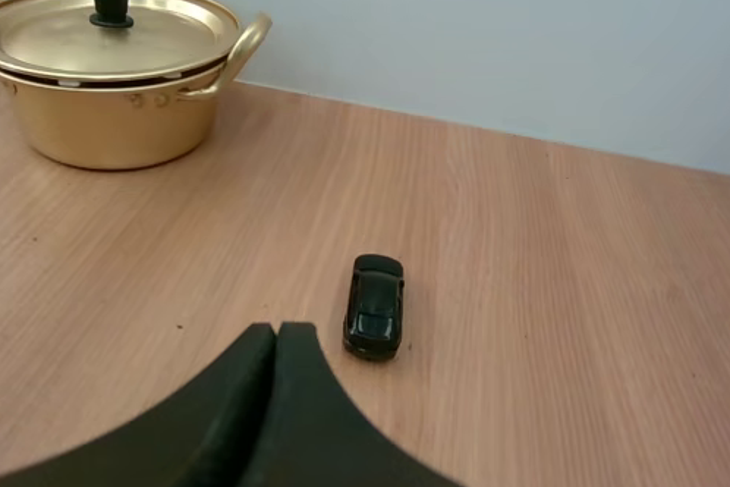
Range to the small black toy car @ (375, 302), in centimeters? Roughly 27.6 centimeters from the viewpoint.
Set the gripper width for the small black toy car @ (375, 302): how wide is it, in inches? 1.0 inches or so.
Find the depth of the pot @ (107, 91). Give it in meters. 0.317 meters or so.
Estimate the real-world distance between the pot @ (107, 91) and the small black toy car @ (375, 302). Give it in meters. The distance is about 0.189 meters.
